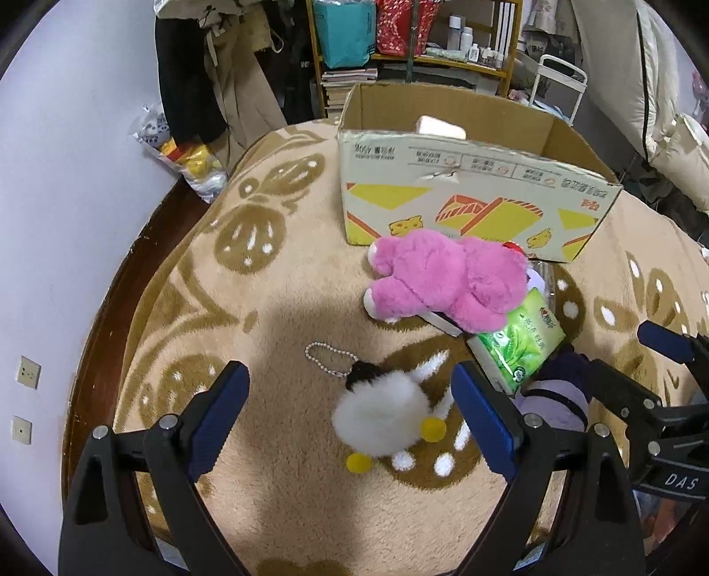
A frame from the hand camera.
When the green tissue pack is dragged toward the photo's centre, which side of it trails, left or right?
right
In a horizontally flipped copy of this image, which side of the green tissue pack would the white fluffy keychain plush be on, right or left?
right
Loading items starting from the right side of the image, is the purple-haired doll loaded after or before the pink plush bear?
before
Which side edge, left or right, would the purple-haired doll leave the frame through if it took the shortest horizontal path out?
right
Suppose the lens faces south horizontally: is the open cardboard box near (x=469, y=195) more to the east or west of the image centre?
west
Is the open cardboard box near (x=469, y=195)'s pixel x-coordinate greater than half the image width?
yes
